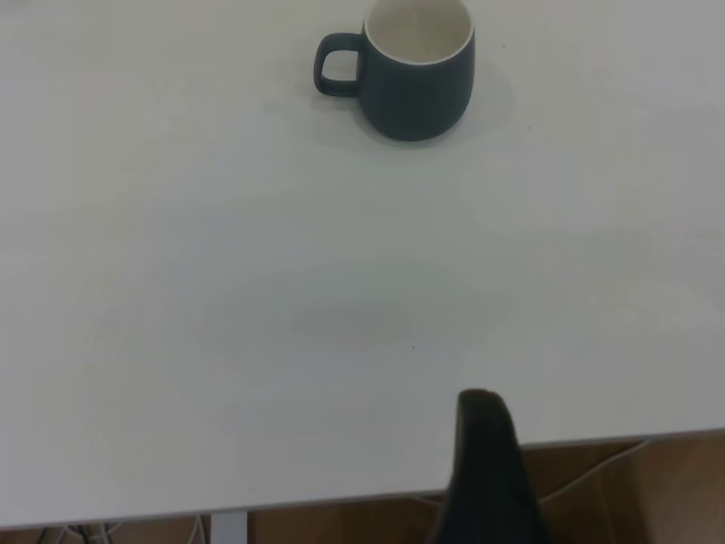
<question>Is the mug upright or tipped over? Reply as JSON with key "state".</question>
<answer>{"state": "upright"}</answer>
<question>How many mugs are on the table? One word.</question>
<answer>One</answer>
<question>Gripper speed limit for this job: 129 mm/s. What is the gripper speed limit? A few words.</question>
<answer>129 mm/s</answer>
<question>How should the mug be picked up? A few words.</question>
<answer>Grip the handle, keep it level</answer>
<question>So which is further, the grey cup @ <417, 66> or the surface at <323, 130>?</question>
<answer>The surface at <323, 130>, it's more distant.</answer>
